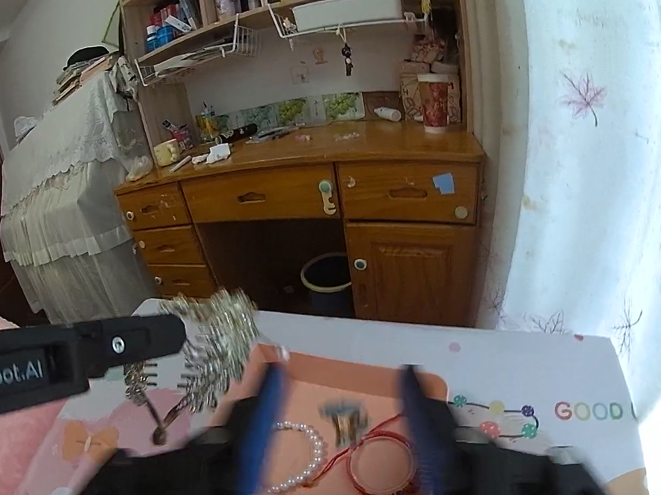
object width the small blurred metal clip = 3 cm.
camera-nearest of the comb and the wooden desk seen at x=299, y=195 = The comb.
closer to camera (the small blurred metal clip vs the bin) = The small blurred metal clip.
